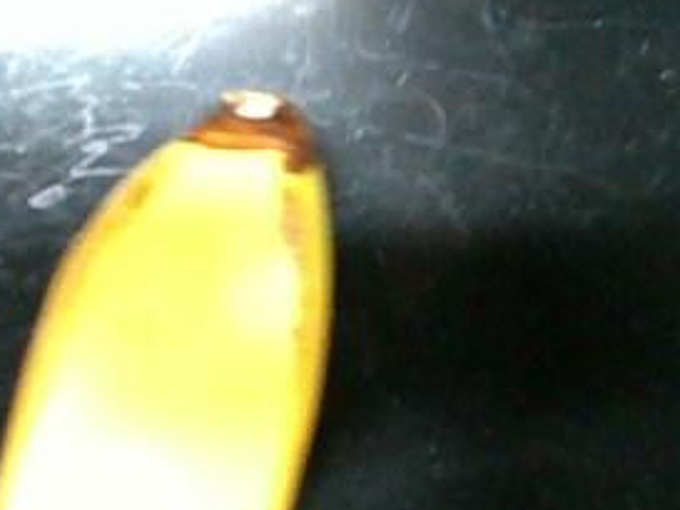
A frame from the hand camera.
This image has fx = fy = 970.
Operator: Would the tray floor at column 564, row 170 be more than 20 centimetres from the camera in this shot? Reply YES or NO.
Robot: NO
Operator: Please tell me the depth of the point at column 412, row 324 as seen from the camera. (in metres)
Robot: 0.145 metres
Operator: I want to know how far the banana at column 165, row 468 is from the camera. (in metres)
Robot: 0.105 metres
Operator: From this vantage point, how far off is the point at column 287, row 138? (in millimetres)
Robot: 123 millimetres
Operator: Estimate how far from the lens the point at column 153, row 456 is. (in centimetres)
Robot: 10.5 centimetres
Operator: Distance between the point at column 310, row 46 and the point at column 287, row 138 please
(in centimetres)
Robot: 2.1 centimetres
